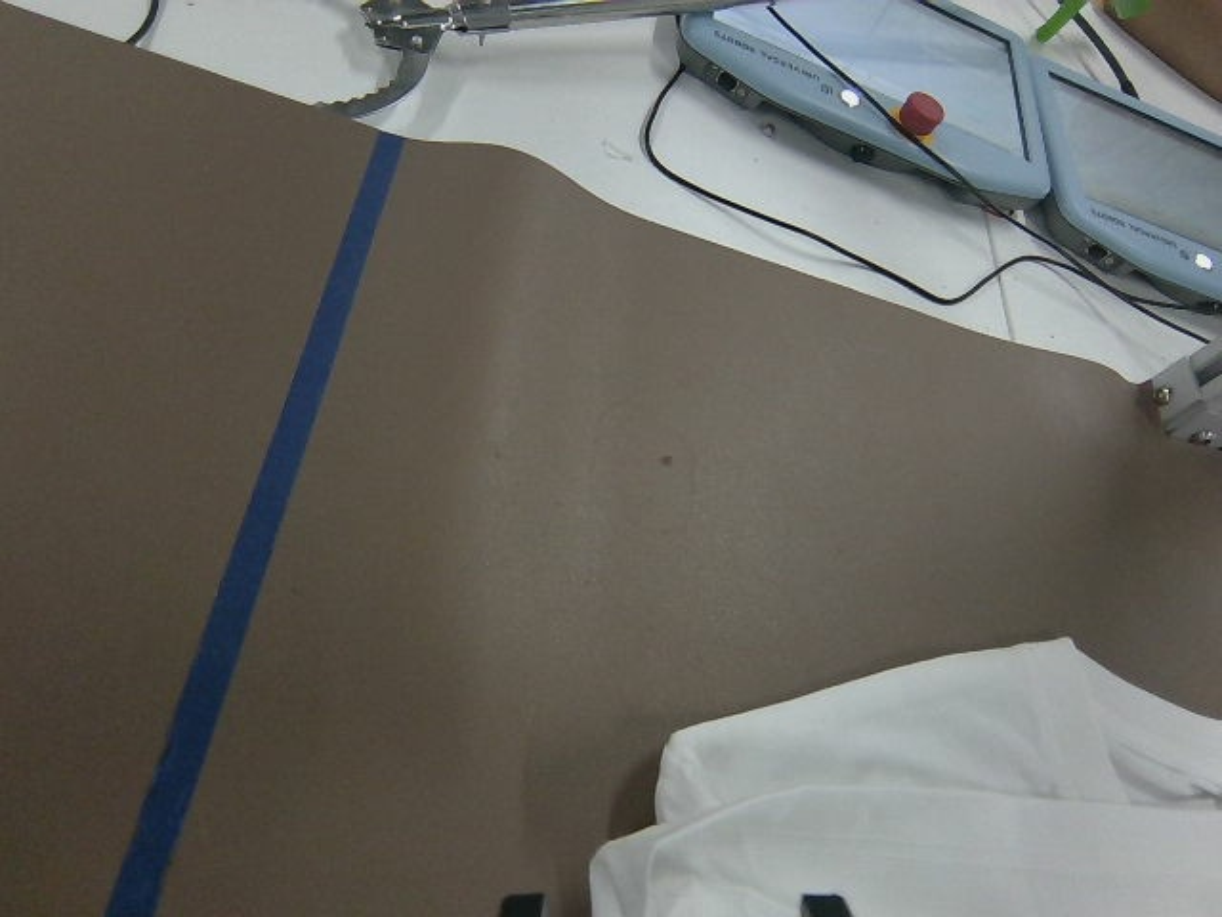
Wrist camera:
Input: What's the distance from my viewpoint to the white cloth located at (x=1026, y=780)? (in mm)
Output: 297
